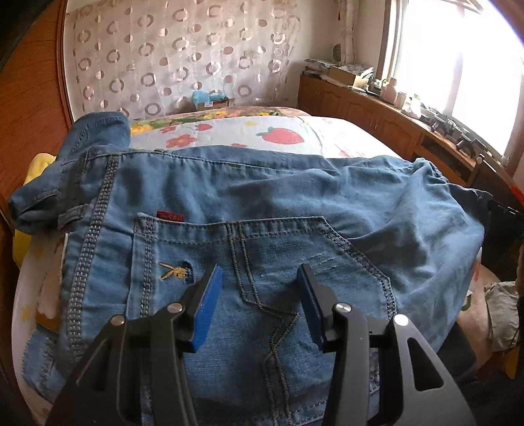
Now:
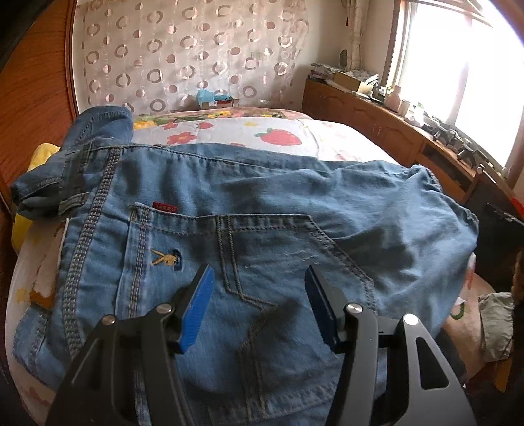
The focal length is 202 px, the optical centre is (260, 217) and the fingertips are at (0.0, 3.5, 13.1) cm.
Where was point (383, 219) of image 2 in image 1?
[396, 216]
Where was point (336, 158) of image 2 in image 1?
[341, 155]
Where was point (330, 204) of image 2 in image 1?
[341, 204]
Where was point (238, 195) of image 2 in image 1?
[247, 199]
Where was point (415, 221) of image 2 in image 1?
[425, 217]
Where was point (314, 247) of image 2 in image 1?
[330, 250]
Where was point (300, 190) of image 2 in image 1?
[311, 191]
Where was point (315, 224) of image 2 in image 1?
[329, 225]
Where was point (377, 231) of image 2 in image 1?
[391, 229]
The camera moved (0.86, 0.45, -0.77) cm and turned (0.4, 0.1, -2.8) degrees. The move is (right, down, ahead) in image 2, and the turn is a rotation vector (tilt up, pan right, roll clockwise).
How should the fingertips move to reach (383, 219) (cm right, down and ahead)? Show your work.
In image 1: (396, 216)
Lens distortion: too large to triangulate
Depth by eye ≈ 15.5 cm
Right of the camera ≈ 11.0 cm
Down from the camera ≈ 0.1 cm
Offset = (right, down, depth) - fingertips = (11.0, 0.1, 15.5) - (0.0, 3.5, 13.1) = (11.0, -3.4, 2.4) cm
Between the fingers? no
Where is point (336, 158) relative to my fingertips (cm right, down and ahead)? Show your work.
In image 1: (341, 155)
Lens distortion: small
Corrected for the turn = (341, 155) rotated by (-0.4, -0.1, 2.8) degrees = (343, 161)
Disparity in x = 343 - 336 = 7 px, too small to triangulate
Depth by eye ≈ 31.7 cm
Right of the camera ≈ 13.2 cm
Down from the camera ≈ -10.1 cm
Offset = (right, down, depth) - fingertips = (13.2, -10.1, 31.7) - (0.0, 3.5, 13.1) = (13.2, -13.6, 18.6) cm
Between the fingers? no
